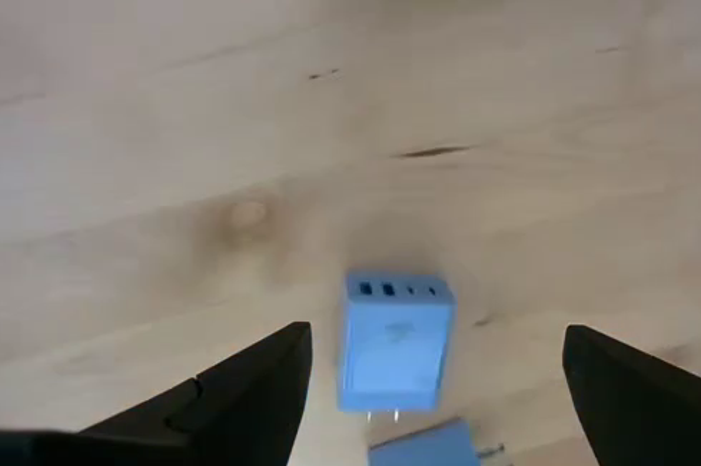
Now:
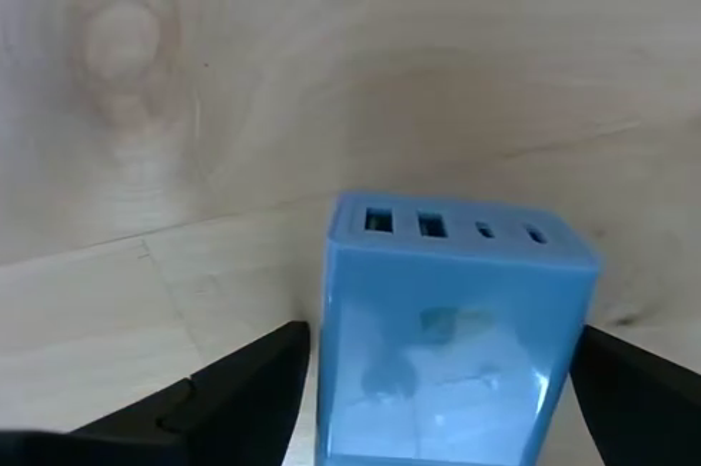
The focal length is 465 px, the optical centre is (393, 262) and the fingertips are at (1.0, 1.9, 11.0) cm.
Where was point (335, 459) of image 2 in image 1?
[347, 388]
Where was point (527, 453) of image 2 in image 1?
[433, 383]
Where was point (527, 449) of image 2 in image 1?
[436, 383]
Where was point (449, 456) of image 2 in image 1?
[400, 388]
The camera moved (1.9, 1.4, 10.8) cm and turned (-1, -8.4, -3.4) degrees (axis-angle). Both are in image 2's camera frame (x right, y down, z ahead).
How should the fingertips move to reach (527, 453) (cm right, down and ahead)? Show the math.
Match in image 1: (433, 383)
Lens distortion: small
With the camera's turn undone = (433, 383) rotated by (1, 8.4, 3.4) degrees = (495, 381)
Parallax in y = 381 - 453 = -72 px
Pixels from centre = 381 - 262 = 119 px
Depth = (focal length * move down - pixels from centre * move ahead) / parallax = (465 * 1.4 - 119 * 10.8) / (-72) = (651 - 1285.2) / (-72) = -634.2 / (-72) = 8.8 cm
Right of the camera = (x - centre x) * depth / focal length = (527 - 393) * 8.8 / 465 = 2.5 cm
Down from the camera = (y - centre y) * depth / focal length = (453 - 262) * 8.8 / 465 = 3.6 cm
Offset = (right, down, depth) - fingertips = (2.5, 3.6, 8.8) - (1.0, 1.9, 11.0) = (1.5, 1.7, -2.2) cm
Between the fingers? maybe
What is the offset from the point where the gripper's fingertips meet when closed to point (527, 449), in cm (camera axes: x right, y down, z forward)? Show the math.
Match in image 1: (436, 383)
Lens distortion: small
With the camera's turn undone = (436, 383) rotated by (1, 8.4, 3.4) degrees = (499, 382)
Parallax in y = 382 - 449 = -67 px
Pixels from centre = 382 - 262 = 120 px
Depth = (focal length * move down - pixels from centre * move ahead) / parallax = (465 * 1.4 - 120 * 10.8) / (-67) = (651 - 1296) / (-67) = -645 / (-67) = 9.6 cm
Right of the camera = (x - centre x) * depth / focal length = (527 - 393) * 9.6 / 465 = 2.8 cm
Down from the camera = (y - centre y) * depth / focal length = (449 - 262) * 9.6 / 465 = 3.9 cm
Offset = (right, down, depth) - fingertips = (2.8, 3.9, 9.6) - (1.0, 1.9, 11.0) = (1.8, 2.0, -1.4) cm
Between the fingers? maybe
